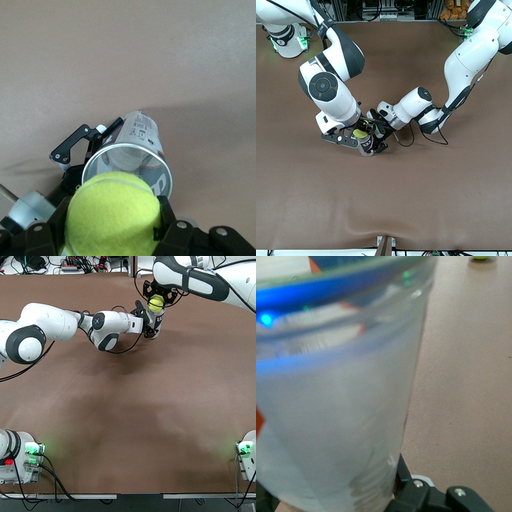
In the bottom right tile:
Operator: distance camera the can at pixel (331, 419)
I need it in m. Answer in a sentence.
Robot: I'd say 0.075 m.
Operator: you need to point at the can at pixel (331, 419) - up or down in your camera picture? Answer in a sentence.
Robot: Shift up.
